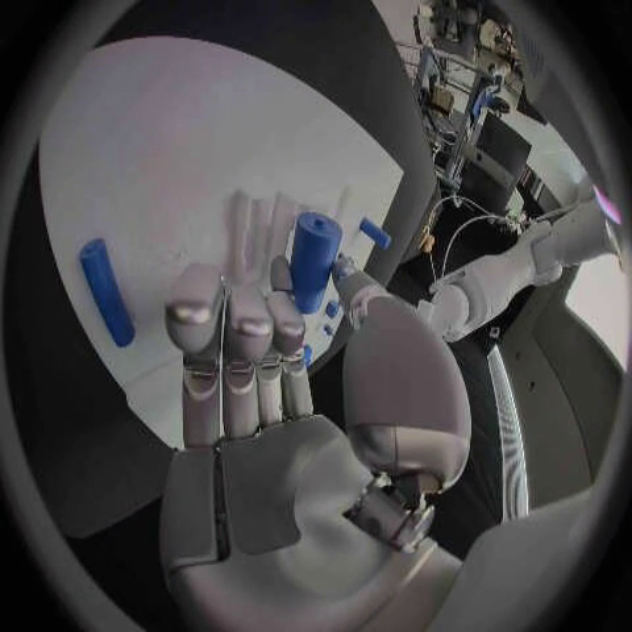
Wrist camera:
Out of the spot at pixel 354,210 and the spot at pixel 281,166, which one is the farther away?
The spot at pixel 354,210
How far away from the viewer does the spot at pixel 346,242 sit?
22.8 cm
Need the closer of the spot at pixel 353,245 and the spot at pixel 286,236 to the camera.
The spot at pixel 286,236
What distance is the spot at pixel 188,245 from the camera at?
9.0 cm
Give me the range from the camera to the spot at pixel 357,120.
12.5 cm
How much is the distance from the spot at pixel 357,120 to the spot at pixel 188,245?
16.5 cm
